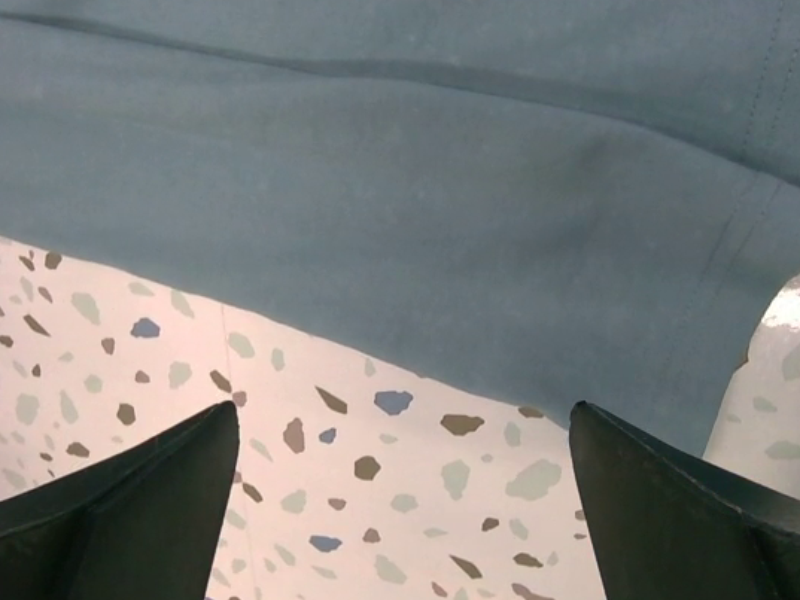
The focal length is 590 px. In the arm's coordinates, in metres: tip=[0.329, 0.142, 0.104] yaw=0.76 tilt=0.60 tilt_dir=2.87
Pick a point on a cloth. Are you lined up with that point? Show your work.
Cloth: at (471, 192)
Where the gripper would land if lowered straight down: (484, 309)
Offset right in the picture ≈ -0.007 m
Offset up in the picture ≈ 0.045 m
Picture right, in the arm's axes = (cos(yaw), sin(yaw)) = (cos(0.76), sin(0.76)) = (0.725, 0.689)
Picture up, in the arm's axes = (-sin(yaw), cos(yaw)) = (-0.689, 0.725)
Move = offset right · picture right + offset up · picture up = -0.007 · (0.725, 0.689) + 0.045 · (-0.689, 0.725) = (-0.036, 0.028) m
Target = tip + move = (0.329, 0.142) + (-0.036, 0.028) = (0.293, 0.170) m
Length of the move = √((-0.036)² + 0.028²) = 0.046 m
Lined up (within 0.02 m)? 0.046 ≥ 0.02, so no
